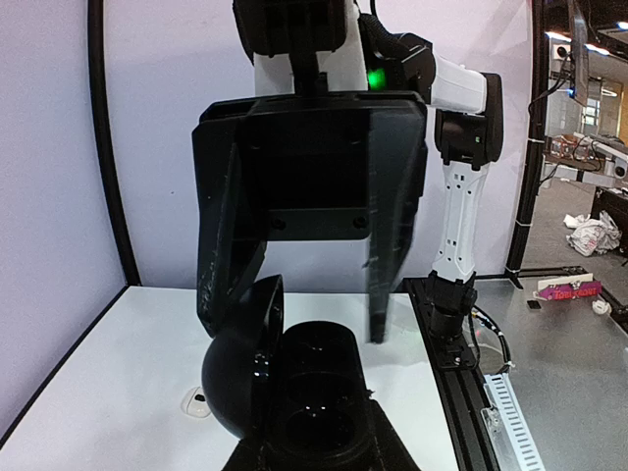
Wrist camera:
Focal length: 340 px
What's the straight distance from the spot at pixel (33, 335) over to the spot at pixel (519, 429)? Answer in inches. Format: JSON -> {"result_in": 33.8}
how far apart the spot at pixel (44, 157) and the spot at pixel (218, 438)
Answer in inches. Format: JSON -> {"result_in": 24.1}
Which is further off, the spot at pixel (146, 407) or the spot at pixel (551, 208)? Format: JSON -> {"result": "spot at pixel (551, 208)"}
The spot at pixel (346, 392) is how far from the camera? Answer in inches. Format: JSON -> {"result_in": 3.1}
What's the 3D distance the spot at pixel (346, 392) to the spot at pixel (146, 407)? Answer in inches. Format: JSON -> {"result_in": 20.4}
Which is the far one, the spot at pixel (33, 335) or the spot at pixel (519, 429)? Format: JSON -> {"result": "spot at pixel (33, 335)"}
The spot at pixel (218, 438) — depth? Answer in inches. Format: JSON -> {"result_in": 16.2}
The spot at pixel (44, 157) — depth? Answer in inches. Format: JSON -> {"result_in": 20.6}
